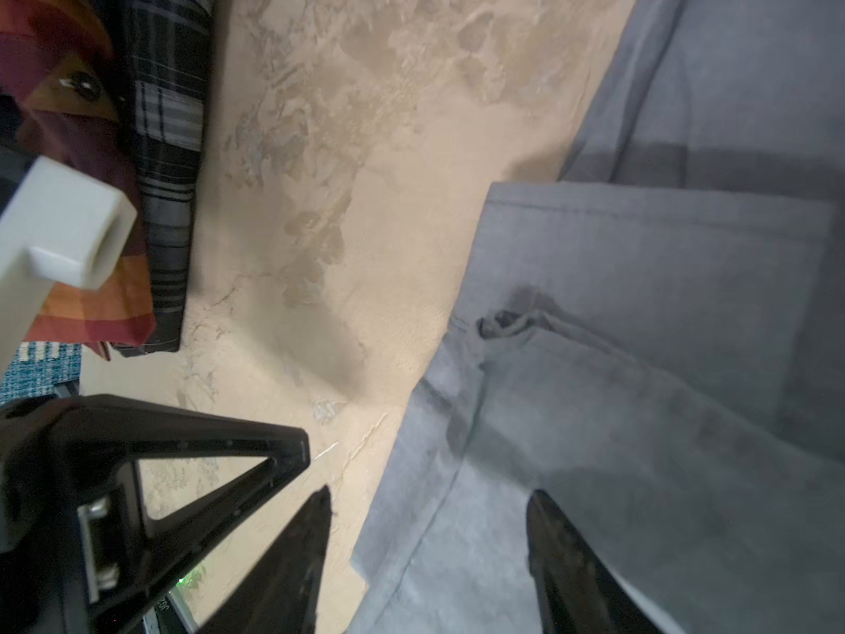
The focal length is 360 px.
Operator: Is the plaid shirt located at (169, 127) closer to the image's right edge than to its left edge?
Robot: No
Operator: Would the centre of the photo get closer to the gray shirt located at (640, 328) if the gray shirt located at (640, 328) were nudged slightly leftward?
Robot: Yes
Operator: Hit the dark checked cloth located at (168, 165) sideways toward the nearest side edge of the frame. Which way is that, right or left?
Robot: Left
